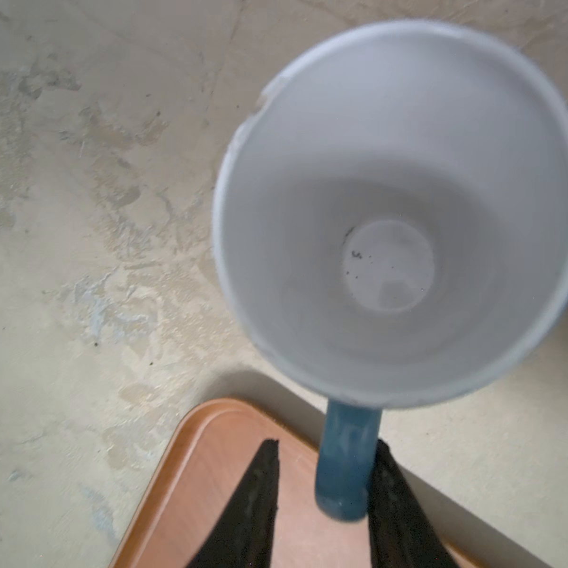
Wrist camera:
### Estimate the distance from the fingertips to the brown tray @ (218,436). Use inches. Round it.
roughly 4 in

